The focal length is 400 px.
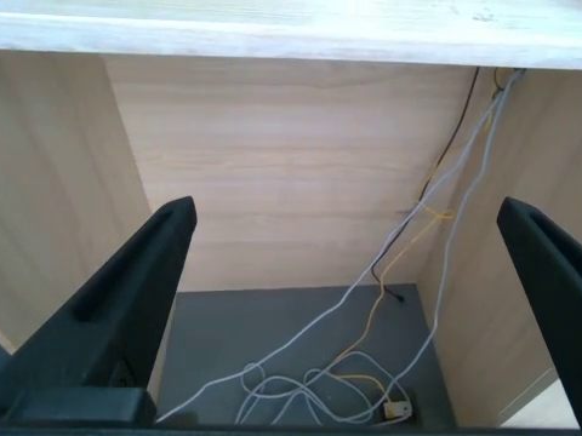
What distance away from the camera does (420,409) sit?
0.958 metres

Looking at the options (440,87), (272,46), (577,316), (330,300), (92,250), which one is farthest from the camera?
(330,300)

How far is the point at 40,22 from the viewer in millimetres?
230

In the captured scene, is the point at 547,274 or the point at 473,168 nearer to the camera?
the point at 547,274

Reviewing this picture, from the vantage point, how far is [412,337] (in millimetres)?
1066

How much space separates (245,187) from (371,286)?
0.511 metres

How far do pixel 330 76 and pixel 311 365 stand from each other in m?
0.705

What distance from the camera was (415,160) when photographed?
850 millimetres

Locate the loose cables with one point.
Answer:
(334, 388)

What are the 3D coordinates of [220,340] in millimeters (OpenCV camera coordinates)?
(-187, 330, 1066)

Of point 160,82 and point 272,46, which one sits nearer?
point 272,46

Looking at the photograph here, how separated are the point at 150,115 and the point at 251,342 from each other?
62.4cm

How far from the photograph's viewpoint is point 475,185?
826 mm

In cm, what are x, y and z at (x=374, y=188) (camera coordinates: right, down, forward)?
(19.1, -6.5, 90.6)

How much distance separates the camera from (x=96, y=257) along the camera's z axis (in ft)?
2.130

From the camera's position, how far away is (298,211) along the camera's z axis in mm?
950

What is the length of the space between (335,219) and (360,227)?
0.238 feet

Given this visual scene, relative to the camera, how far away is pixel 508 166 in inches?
28.11
